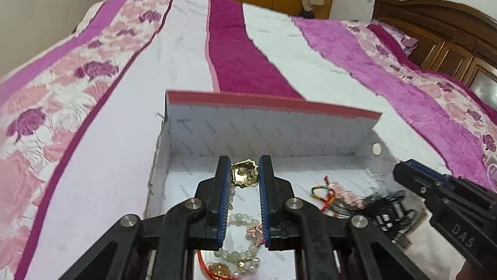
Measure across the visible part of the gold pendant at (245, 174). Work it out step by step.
Physical size ≈ 1.6 cm
Endpoints: (245, 160), (245, 187)
Size in pixels = 187 − 160 = 27 px
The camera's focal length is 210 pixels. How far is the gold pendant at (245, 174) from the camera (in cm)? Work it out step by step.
Depth = focal length × physical size ÷ size in pixels = 210 × 1.6 ÷ 27 = 12.4 cm
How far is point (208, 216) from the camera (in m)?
0.07
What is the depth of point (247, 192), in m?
0.21
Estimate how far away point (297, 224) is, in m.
0.07
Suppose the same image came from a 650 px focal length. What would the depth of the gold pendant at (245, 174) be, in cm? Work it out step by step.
Depth = focal length × physical size ÷ size in pixels = 650 × 1.6 ÷ 27 = 38.5 cm
